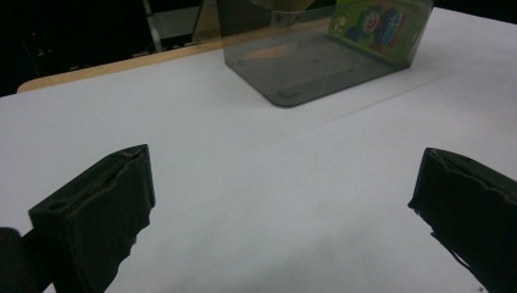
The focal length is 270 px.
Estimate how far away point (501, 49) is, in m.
0.400
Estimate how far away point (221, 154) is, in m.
0.240
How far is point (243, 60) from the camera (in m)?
0.327
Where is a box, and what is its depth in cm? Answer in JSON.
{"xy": [304, 53], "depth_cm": 26.0}
